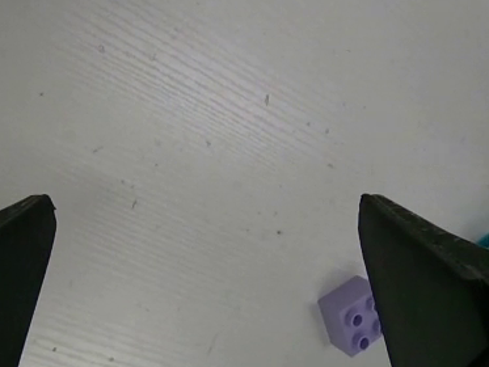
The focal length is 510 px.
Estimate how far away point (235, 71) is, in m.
0.259
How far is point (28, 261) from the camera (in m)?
0.132
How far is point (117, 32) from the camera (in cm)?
23.0
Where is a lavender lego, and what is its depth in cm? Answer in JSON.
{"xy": [348, 307], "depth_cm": 28.5}
